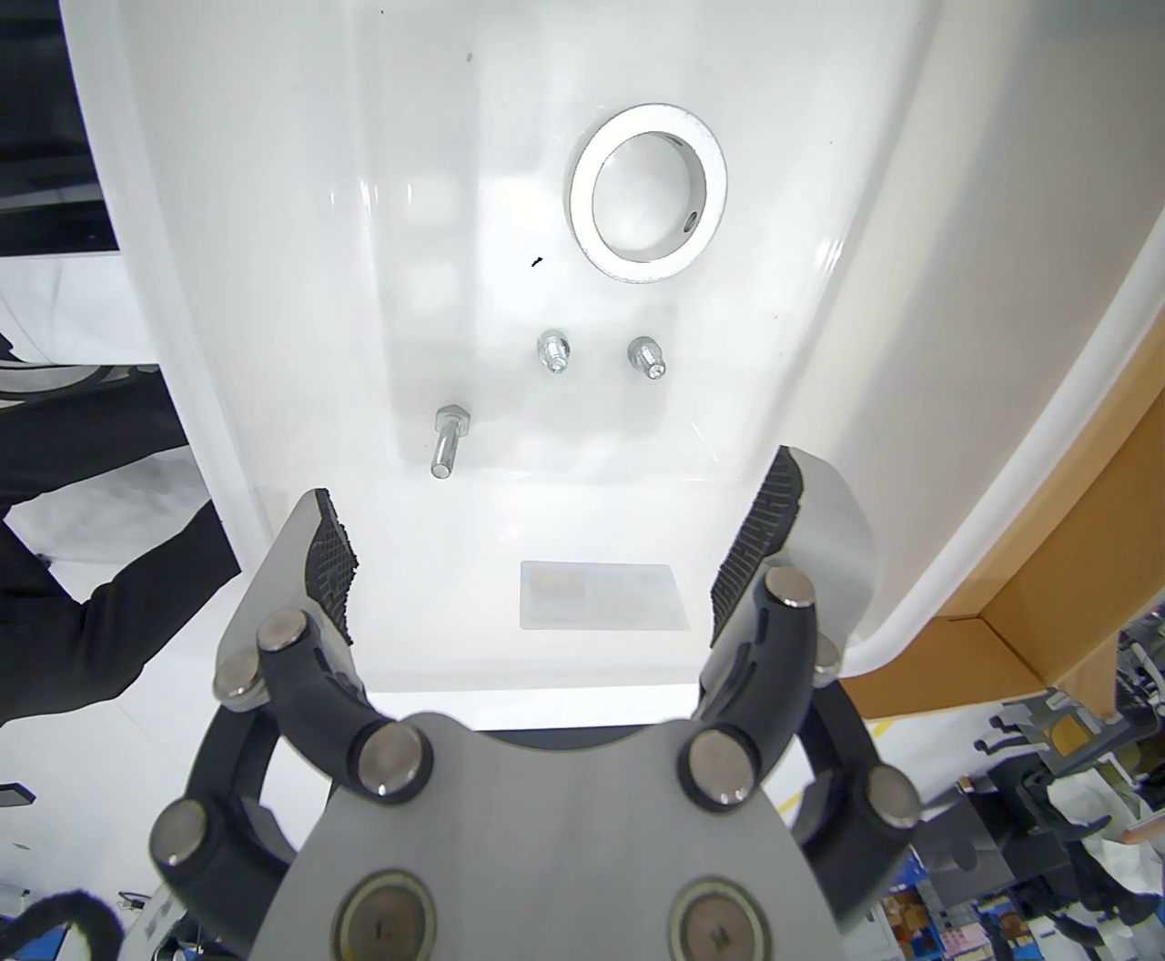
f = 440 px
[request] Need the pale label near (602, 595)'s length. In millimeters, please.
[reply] 62
